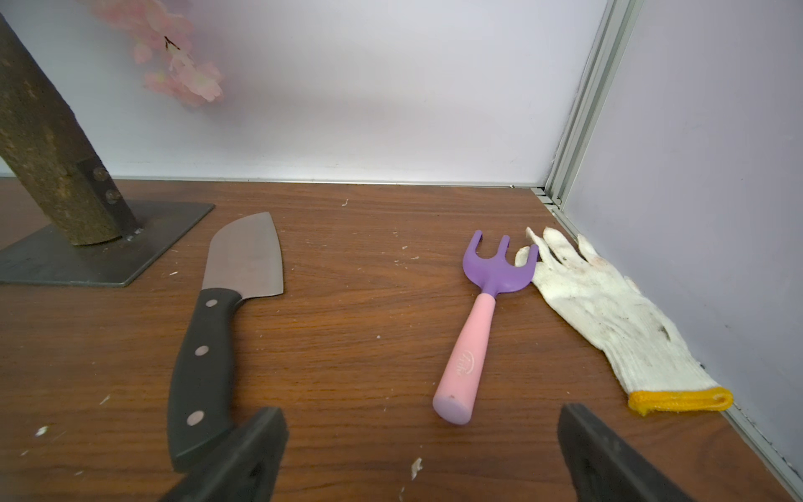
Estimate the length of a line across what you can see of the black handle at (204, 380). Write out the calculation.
Actual span ≈ 3.9 cm
Opposite edges: (172, 378), (233, 382)
Span in the image = √((233 - 172)² + (382 - 378)²) = 61 px
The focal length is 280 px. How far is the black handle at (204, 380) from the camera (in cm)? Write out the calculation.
Depth = focal length · actual span / span in the image = 280 · 3.9 / 61 = 17.9 cm
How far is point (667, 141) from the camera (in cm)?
33.5
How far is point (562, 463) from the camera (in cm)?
17.4
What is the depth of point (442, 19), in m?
0.39
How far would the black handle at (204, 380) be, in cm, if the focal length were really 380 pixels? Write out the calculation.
Depth = focal length · actual span / span in the image = 380 · 3.9 / 61 = 24.3 cm
